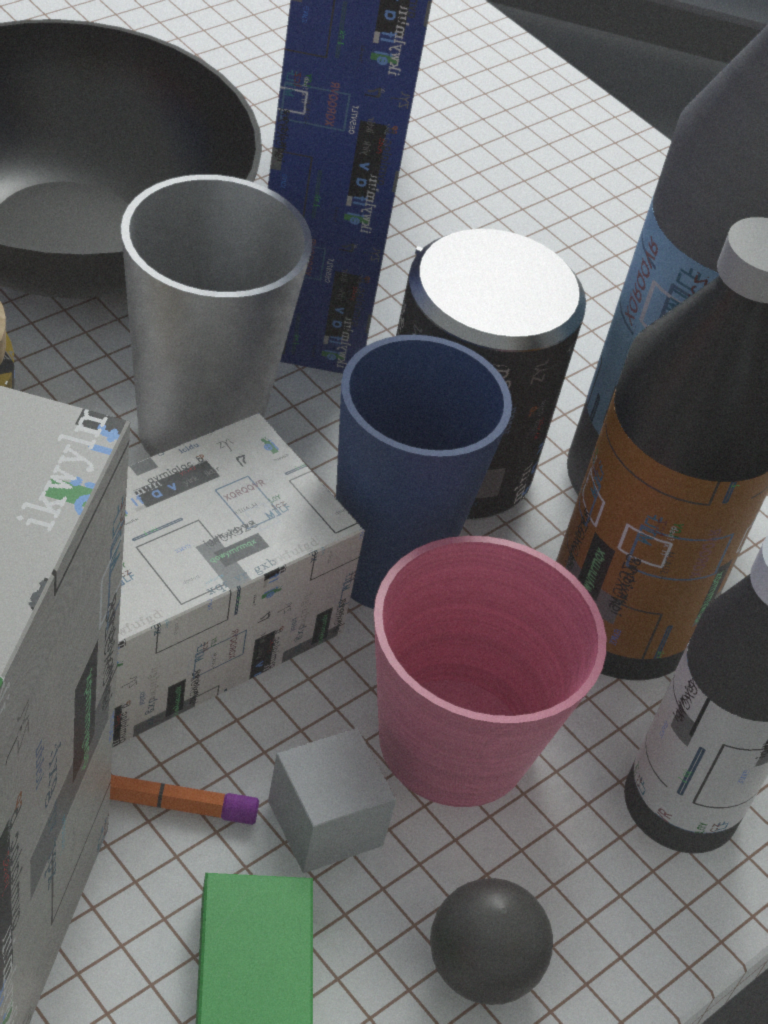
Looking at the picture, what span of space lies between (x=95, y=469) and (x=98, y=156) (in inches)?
18.06

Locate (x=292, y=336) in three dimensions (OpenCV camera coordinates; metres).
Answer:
(-0.042, -0.081, 0.789)

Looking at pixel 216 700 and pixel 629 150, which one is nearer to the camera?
pixel 216 700

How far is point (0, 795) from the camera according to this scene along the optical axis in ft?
1.421

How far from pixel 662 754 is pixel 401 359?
184 millimetres

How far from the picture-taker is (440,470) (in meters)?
0.635

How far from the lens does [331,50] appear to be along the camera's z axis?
0.676 m

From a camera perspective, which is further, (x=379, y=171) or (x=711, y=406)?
(x=379, y=171)

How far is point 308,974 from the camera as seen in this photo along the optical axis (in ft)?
1.888

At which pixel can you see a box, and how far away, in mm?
[224,570], 627 mm

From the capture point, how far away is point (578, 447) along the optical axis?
766mm

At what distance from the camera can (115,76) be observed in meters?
0.867

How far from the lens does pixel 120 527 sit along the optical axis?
1.614ft

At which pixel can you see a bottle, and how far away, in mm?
(678, 465), 614 mm

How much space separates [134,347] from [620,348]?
203 millimetres

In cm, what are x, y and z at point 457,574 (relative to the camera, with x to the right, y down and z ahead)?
(2.8, 2.4, 65.1)

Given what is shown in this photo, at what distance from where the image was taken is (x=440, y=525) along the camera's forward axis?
0.667 meters

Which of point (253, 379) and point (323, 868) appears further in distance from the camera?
point (253, 379)

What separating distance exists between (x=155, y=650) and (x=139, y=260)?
15.6 cm
